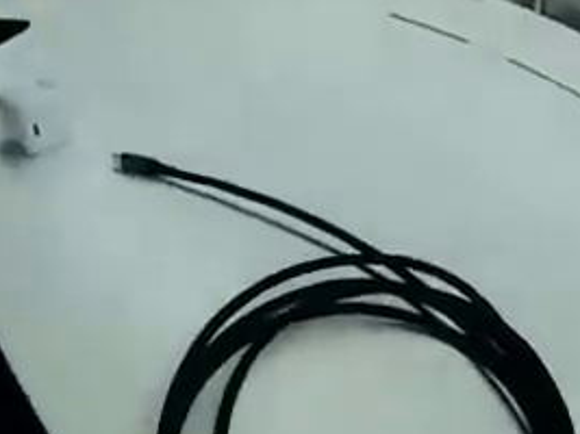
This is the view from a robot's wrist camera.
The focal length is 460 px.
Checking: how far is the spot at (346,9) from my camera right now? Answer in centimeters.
59.6
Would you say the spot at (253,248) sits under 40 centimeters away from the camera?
Yes
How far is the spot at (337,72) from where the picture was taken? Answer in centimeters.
38.0
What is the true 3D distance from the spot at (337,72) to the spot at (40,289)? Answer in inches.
11.8
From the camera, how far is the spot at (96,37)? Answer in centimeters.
44.6
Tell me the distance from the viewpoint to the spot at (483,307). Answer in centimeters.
17.2
